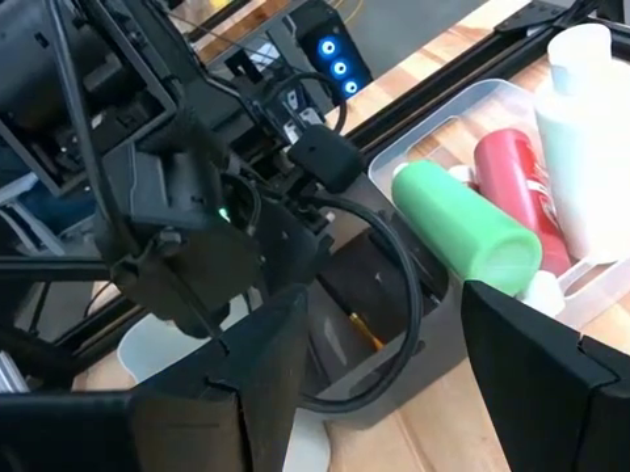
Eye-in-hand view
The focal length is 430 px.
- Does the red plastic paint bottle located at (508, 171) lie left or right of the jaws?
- right
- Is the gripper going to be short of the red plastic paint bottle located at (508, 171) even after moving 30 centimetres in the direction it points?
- no
